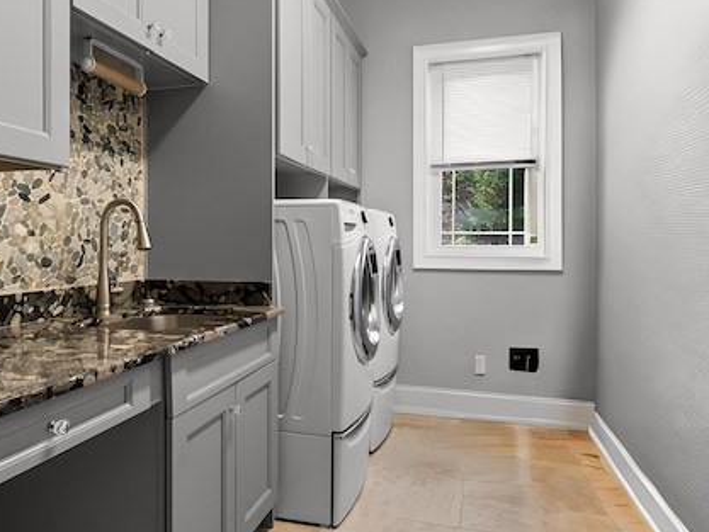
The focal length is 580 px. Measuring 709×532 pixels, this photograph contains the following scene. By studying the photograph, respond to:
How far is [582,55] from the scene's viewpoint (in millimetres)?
3487

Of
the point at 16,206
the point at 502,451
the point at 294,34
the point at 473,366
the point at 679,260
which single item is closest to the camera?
the point at 16,206

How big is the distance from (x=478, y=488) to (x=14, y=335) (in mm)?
2020

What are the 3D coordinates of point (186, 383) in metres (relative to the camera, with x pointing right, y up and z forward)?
(-0.47, -0.32, 1.59)

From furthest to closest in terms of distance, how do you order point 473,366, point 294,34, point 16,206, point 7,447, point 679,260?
point 473,366, point 294,34, point 679,260, point 16,206, point 7,447

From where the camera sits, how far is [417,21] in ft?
12.2

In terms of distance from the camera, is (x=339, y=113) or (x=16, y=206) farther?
(x=339, y=113)

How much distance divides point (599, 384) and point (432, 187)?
61.2 inches

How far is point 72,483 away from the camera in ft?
4.98

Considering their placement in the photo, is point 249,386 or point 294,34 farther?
point 294,34

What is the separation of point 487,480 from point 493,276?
1.34 meters

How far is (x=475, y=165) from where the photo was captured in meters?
3.74

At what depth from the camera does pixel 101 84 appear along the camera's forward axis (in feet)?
7.01

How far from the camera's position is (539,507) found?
2.51 meters

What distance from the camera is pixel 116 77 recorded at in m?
1.93

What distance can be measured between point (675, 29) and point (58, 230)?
7.55ft

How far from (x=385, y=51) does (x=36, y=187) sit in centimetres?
260

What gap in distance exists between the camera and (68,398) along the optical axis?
1189mm

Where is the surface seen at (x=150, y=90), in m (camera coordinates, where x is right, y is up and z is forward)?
(-0.87, 0.75, 2.40)

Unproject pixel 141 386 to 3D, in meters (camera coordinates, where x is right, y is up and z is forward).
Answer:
(-0.53, -0.30, 1.42)

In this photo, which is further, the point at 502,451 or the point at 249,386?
the point at 502,451

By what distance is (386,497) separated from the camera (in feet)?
8.41

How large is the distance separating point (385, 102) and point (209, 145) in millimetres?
1782
